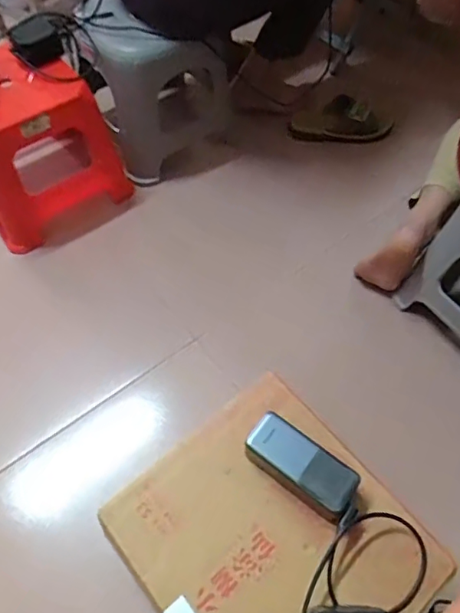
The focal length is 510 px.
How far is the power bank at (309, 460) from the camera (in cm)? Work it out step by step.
Edges: (252, 429), (351, 503)
True span ≈ 14.8 cm
Apparent span = √((351 - 252)² + (503 - 429)²) = 124 px
Depth = focal length × true span / apparent span = 510 × 14.8 / 124 = 60.9 cm
